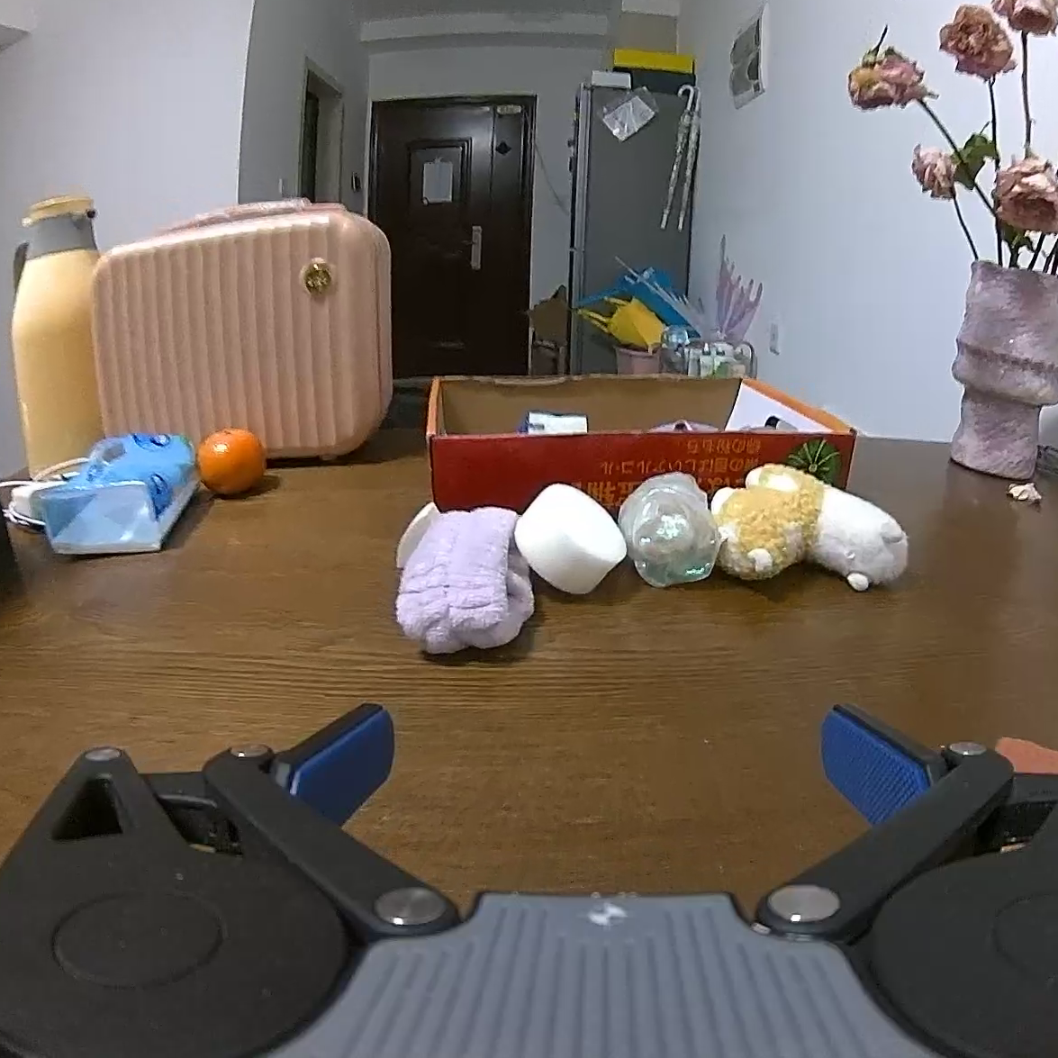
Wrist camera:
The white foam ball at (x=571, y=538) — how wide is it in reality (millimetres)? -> 58 millimetres.
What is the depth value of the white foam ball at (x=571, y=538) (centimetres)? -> 37.1 centimetres.
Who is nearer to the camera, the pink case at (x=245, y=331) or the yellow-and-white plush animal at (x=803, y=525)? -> The yellow-and-white plush animal.
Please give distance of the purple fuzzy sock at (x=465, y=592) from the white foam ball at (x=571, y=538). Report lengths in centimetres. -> 7.5 centimetres.
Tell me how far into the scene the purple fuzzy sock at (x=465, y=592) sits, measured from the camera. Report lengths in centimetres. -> 31.9 centimetres.
